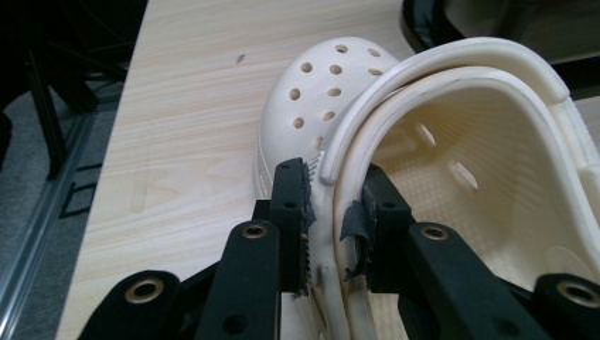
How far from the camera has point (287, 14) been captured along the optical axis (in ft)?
1.114

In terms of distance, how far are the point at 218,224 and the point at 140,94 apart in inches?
6.53

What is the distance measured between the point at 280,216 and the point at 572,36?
1.108 feet

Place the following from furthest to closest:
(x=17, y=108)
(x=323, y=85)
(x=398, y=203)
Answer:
(x=17, y=108)
(x=323, y=85)
(x=398, y=203)

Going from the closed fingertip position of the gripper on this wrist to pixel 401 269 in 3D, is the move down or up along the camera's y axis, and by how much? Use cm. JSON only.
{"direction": "down", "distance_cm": 2.2}

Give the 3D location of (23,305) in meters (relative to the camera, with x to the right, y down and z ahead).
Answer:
(-0.733, 0.357, 0.809)

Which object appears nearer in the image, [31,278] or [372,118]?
[372,118]

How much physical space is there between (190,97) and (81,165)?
1.080 metres

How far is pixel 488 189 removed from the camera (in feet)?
0.429

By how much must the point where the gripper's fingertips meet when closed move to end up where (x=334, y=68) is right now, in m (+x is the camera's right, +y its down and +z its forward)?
(0.008, -0.056, 0.051)

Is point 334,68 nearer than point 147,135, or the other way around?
point 334,68

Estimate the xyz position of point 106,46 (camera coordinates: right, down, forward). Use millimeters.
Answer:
(-821, -528, 1294)

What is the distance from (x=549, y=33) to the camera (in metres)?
0.275

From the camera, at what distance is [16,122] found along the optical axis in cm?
125.8

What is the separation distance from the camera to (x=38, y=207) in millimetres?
993

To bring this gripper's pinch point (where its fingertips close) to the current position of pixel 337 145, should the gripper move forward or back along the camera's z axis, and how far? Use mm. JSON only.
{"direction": "back", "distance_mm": 26}

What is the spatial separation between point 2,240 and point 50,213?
0.136 metres

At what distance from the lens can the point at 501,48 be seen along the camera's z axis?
0.091 meters

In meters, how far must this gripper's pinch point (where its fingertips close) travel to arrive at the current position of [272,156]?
0.036

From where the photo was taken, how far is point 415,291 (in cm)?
6.8

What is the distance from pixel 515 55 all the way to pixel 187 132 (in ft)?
0.705

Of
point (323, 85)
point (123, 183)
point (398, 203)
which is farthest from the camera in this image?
point (123, 183)

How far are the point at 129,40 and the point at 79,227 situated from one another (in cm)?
83.2

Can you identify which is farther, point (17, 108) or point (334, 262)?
point (17, 108)

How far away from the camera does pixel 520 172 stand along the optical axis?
0.106 metres

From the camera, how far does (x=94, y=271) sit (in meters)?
0.179

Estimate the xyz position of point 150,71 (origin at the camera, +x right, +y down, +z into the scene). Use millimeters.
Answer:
(-146, -97, 299)
